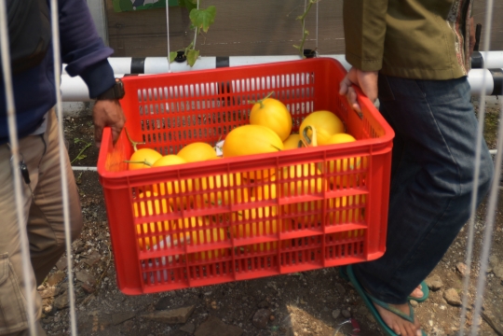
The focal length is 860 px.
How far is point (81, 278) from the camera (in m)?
2.695
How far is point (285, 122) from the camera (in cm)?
221.4
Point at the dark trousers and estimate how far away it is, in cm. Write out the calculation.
Location: (425, 179)
Edges: (402, 302), (443, 80)
Size in the image = √((443 − 402)² + (302 − 80)²) = 226 px
True size ≈ 56.5 cm
Distance from the camera = focal length × true size ÷ size in the image = 860 × 56.5 ÷ 226 = 215.0 cm
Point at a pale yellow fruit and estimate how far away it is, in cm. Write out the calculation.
Location: (252, 145)
Edges: (225, 139), (282, 149)
Size in the image = √((282 − 225)² + (149 − 139)²) = 58 px
True size ≈ 13.5 cm
Distance from the camera = focal length × true size ÷ size in the image = 860 × 13.5 ÷ 58 = 200.2 cm
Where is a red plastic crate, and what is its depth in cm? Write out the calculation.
Location: (229, 209)
Edges: (106, 198), (388, 164)
Size in the image = √((388 − 106)² + (198 − 164)²) = 284 px
True size ≈ 62.7 cm
Distance from the camera = focal length × true size ÷ size in the image = 860 × 62.7 ÷ 284 = 189.9 cm
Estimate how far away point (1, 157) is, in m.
1.916
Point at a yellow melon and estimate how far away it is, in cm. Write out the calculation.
Location: (322, 125)
Edges: (301, 124), (343, 126)
Size in the image = √((343 − 301)² + (126 − 124)²) = 42 px
True size ≈ 10.6 cm
Distance from the camera = focal length × true size ÷ size in the image = 860 × 10.6 ÷ 42 = 217.0 cm
